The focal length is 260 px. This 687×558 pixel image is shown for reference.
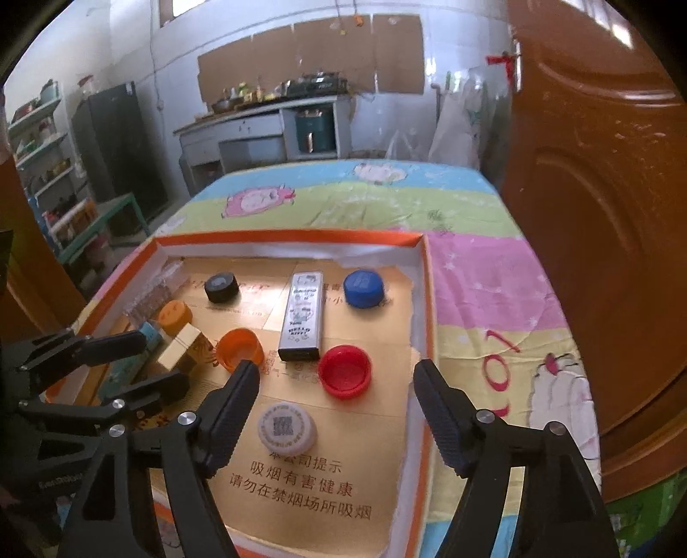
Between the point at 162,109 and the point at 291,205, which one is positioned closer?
the point at 291,205

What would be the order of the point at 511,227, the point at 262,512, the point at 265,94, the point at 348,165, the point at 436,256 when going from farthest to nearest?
the point at 265,94 > the point at 348,165 > the point at 511,227 > the point at 436,256 > the point at 262,512

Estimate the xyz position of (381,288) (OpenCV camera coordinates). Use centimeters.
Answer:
(3.0, -0.4, 18.8)

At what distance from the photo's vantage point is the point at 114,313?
0.670 ft

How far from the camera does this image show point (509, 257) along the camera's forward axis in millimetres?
226

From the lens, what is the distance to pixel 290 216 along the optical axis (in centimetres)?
31.3

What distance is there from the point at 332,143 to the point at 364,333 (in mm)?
1582

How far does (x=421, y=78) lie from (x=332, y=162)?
5.230ft

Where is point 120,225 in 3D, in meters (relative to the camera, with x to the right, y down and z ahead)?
(-2.059, -0.650, 1.811)

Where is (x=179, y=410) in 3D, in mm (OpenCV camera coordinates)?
(-105, 77, 140)

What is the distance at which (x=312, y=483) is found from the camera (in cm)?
11.0

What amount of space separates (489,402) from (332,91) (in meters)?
1.529

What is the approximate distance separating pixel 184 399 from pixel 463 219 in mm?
328

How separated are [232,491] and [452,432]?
0.390 ft

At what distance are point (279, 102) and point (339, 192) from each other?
132.8cm

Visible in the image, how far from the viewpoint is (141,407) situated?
9.4 centimetres

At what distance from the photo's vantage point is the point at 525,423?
11.7 centimetres

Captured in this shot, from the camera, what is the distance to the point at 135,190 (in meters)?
1.835

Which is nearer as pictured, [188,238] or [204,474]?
[204,474]

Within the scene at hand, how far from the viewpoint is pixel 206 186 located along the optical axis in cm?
175.9

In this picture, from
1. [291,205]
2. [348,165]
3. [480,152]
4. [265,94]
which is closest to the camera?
[291,205]

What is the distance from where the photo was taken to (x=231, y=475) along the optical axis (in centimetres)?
11.3

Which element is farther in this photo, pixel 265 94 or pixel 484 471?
pixel 265 94
